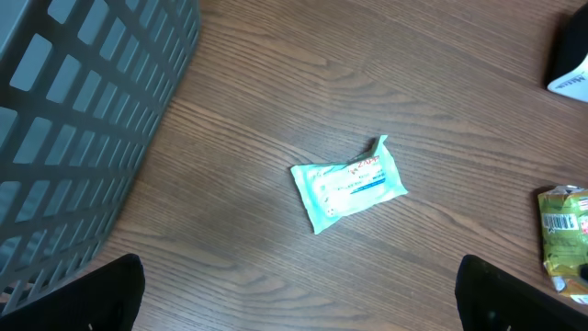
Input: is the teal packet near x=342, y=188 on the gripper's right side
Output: Yes.
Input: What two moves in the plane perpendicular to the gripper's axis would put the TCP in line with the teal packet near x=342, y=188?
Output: Right: 55 mm, down: 105 mm.
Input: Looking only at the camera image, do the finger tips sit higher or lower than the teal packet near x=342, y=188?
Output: Lower.
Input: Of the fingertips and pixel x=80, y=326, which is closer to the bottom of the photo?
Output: Pixel x=80, y=326.
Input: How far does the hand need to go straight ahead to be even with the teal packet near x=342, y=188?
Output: 233 mm.
